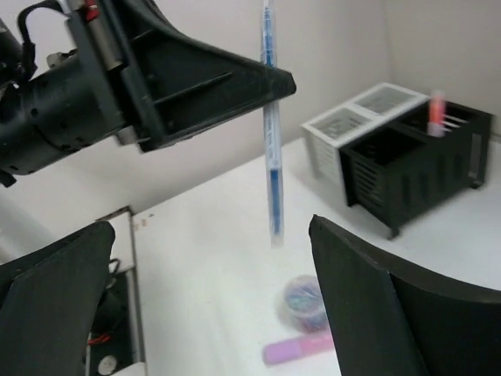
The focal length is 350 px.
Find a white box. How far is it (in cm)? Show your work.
Position in the image: (350, 120)
Opposite edges: (313, 174), (388, 83)
Apparent size = √((388 - 313)² + (174 - 83)²) = 118 px
True size ≈ 21.7 cm
Depth = focal length × true size / apparent size = 350 × 21.7 / 118 = 64.4 cm
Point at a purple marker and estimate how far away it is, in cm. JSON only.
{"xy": [288, 350], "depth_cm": 43.8}
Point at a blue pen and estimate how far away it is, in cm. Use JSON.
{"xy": [272, 126], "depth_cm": 21.1}
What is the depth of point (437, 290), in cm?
7.0
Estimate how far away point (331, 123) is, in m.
0.630
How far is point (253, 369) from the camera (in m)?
0.445
